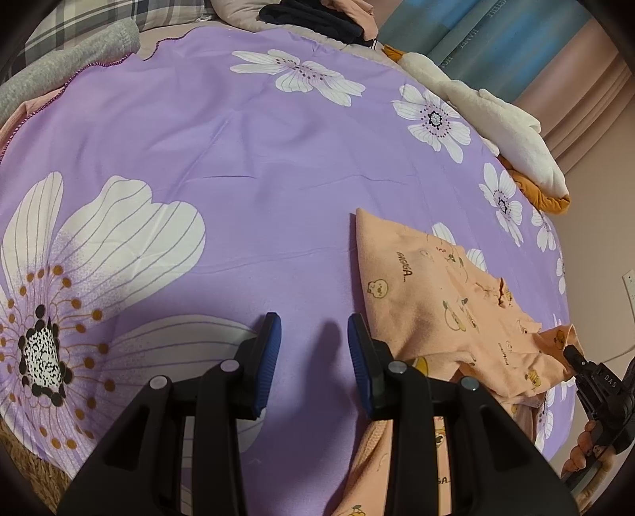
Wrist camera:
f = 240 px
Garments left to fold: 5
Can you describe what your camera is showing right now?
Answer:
I see my two black gripper fingers over a purple sheet with white flowers, with a peach printed garment lying on it, more fabric piled at the far edge, and a hand holding a black device at the right.
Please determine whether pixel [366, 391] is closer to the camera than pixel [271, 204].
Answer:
yes
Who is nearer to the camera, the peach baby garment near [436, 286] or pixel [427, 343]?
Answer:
pixel [427, 343]
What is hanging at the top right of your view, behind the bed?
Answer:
Those are blue and beige curtains.
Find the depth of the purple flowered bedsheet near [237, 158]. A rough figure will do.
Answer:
about 17cm
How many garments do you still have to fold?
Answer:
5 garments
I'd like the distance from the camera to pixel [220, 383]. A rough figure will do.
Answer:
about 7cm
